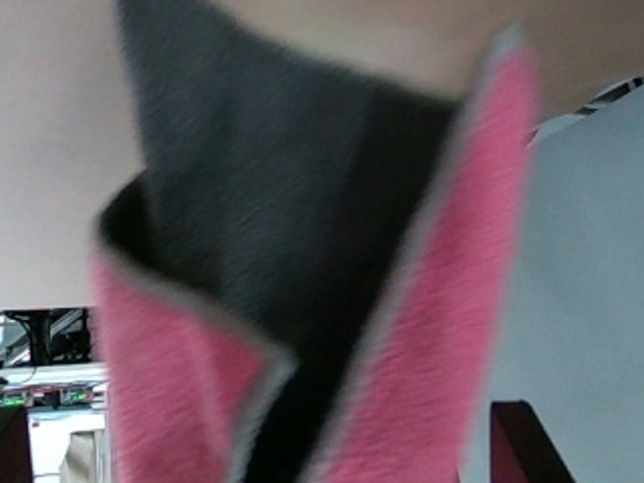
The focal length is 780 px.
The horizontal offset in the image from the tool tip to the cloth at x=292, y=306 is 0.5 cm to the right.
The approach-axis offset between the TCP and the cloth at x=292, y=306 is 4.0 cm.
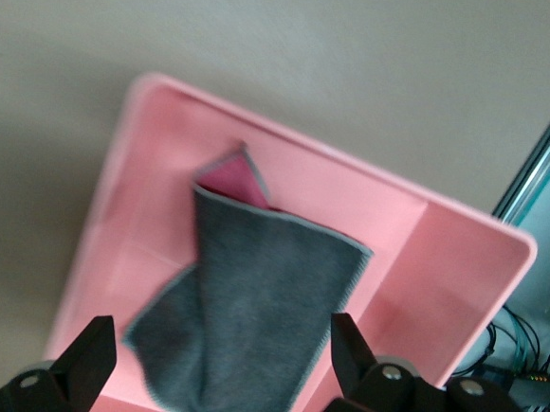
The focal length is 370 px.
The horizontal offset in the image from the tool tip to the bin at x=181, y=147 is 4.0 cm to the left.
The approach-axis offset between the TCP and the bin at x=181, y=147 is 12.8 cm.
